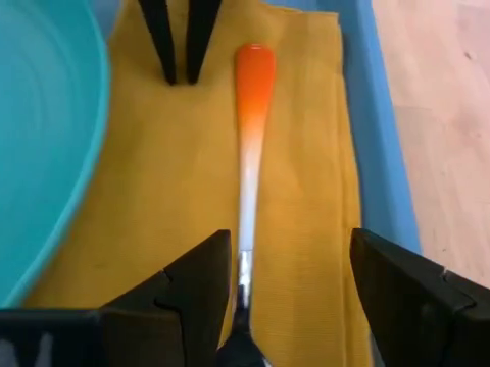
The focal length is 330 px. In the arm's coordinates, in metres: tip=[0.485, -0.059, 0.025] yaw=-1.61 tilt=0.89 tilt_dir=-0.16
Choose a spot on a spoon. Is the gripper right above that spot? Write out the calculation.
Spoon: at (239, 352)
Going straight down, the gripper lands at: (279, 257)
Error right in the image ≈ -0.014 m
Error up in the image ≈ -0.033 m
Image right, in the arm's axes = (cos(yaw), sin(yaw)) = (cos(-1.61), sin(-1.61)) = (-0.039, -0.999)
Image up, in the arm's axes = (-sin(yaw), cos(yaw)) = (0.999, -0.039)
Move = error right · image right + error up · image up = -0.014 · (-0.039, -0.999) + (-0.033) · (0.999, -0.039) = (-0.032, 0.015) m
New position = tip + move = (0.485, -0.059) + (-0.032, 0.015) = (0.453, -0.044) m
Distance to move = √((-0.032)² + 0.015²) = 0.035 m
Lined up (within 0.02 m)? 0.035 ≥ 0.02, so no
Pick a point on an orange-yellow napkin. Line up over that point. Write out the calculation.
Orange-yellow napkin: at (161, 198)
Going straight down, the gripper lands at: (279, 257)
Error right in the image ≈ -0.046 m
Error up in the image ≈ 0.021 m
Image right, in the arm's axes = (cos(yaw), sin(yaw)) = (cos(-1.61), sin(-1.61)) = (-0.039, -0.999)
Image up, in the arm's axes = (-sin(yaw), cos(yaw)) = (0.999, -0.039)
Move = error right · image right + error up · image up = -0.046 · (-0.039, -0.999) + 0.021 · (0.999, -0.039) = (0.023, 0.045) m
New position = tip + move = (0.485, -0.059) + (0.023, 0.045) = (0.508, -0.014) m
Distance to move = √(0.023² + 0.045²) = 0.051 m
Lined up to begin with (within 0.02 m)? 0.051 ≥ 0.02, so no
